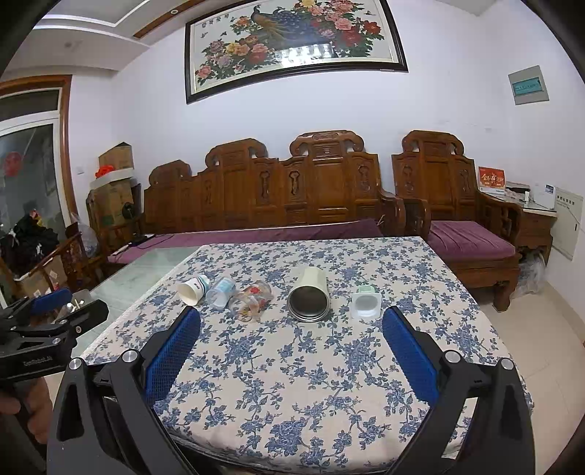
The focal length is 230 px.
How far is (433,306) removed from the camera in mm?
443

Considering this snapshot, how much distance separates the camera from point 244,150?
5.172ft

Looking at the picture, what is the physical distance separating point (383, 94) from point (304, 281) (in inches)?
60.91

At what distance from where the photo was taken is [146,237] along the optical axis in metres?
1.752

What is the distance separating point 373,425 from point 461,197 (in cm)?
165.0

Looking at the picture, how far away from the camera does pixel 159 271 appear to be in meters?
0.816

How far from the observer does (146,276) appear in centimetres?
77.8

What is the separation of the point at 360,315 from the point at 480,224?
1419 millimetres

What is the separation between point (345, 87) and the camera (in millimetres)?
1300

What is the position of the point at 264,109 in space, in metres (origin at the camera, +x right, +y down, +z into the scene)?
(-0.201, -1.034, 1.468)

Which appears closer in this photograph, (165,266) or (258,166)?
(165,266)

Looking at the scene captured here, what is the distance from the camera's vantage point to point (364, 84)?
1.262 meters

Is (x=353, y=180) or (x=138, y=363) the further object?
(x=353, y=180)

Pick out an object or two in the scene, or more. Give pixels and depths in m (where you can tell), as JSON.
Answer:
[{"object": "clear plastic cup", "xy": [220, 291]}, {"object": "cream metal tumbler", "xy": [310, 294], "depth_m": 0.498}, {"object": "white paper cup", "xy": [193, 289], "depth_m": 0.554}, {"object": "armchair", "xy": [472, 234], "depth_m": 0.990}, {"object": "small white-green cup", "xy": [366, 302], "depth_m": 0.450}]

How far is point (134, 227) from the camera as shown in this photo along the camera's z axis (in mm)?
1761

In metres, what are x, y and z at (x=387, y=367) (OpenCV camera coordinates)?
(0.167, 0.210, 0.323)

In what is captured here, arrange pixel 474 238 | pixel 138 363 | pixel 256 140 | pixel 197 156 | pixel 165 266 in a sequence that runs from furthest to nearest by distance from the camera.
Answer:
pixel 197 156 > pixel 256 140 > pixel 474 238 > pixel 165 266 > pixel 138 363

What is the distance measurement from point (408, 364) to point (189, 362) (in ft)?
1.410
